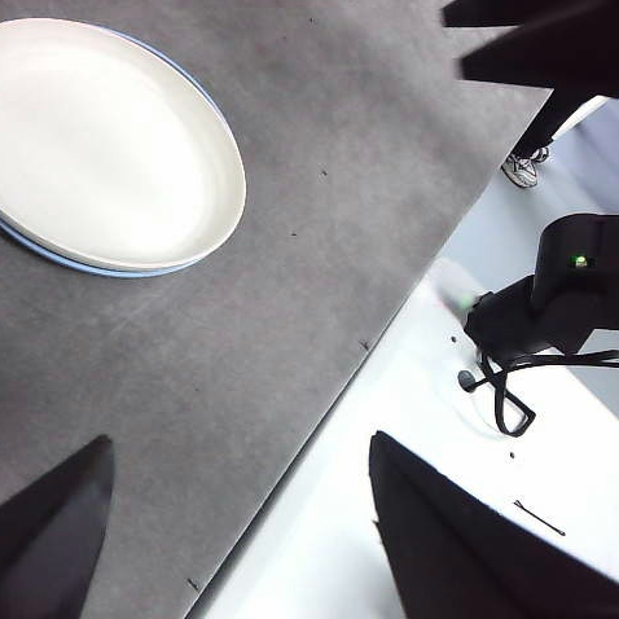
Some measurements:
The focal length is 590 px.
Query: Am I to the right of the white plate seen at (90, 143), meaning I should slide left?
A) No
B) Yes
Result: B)
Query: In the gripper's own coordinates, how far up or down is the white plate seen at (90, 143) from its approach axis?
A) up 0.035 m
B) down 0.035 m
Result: A)
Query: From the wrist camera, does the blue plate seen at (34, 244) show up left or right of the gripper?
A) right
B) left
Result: B)
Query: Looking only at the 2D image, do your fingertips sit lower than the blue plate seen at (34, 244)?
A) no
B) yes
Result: B)
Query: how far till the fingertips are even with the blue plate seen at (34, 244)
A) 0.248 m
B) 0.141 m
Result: A)
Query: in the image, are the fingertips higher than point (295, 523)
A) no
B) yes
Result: B)
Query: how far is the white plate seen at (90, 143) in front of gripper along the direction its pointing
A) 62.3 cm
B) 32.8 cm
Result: B)
